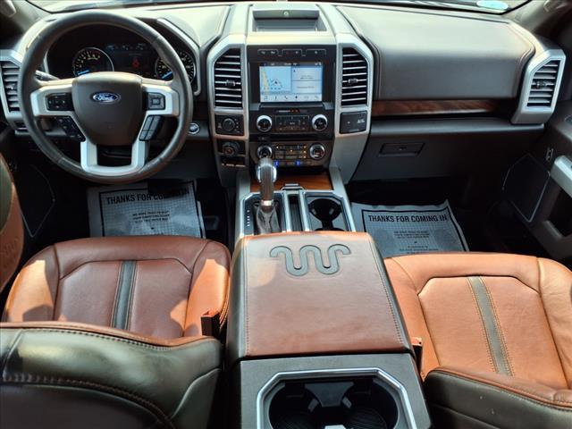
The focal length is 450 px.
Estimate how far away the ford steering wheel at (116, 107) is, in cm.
104.5
